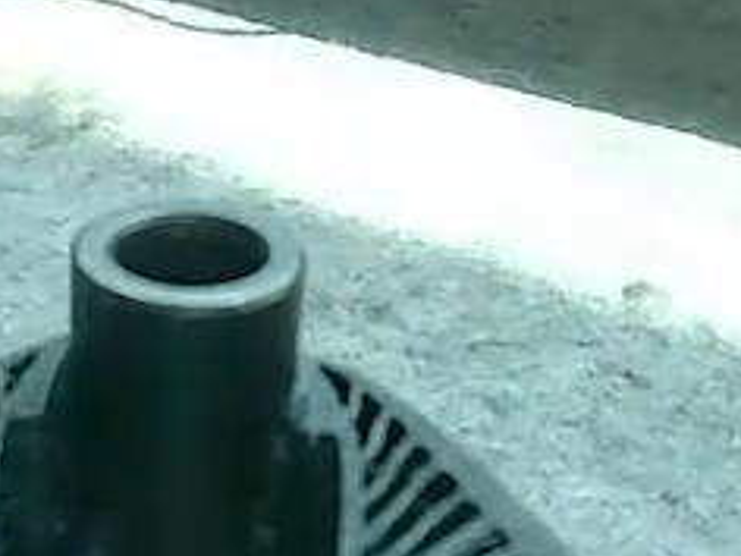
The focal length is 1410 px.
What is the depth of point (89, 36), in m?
0.456
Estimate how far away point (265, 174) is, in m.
0.386
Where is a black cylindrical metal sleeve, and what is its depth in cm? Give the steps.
Pixel: (189, 299)
Endpoints: (57, 431), (276, 451)
Size in the image = √((276 − 57)² + (451 − 431)²) = 220 px
Actual size ≈ 1.8 cm
Distance from the camera = focal length × actual size ÷ size in the image = 1410 × 1.8 ÷ 220 = 11.5 cm
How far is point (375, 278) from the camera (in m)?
0.346
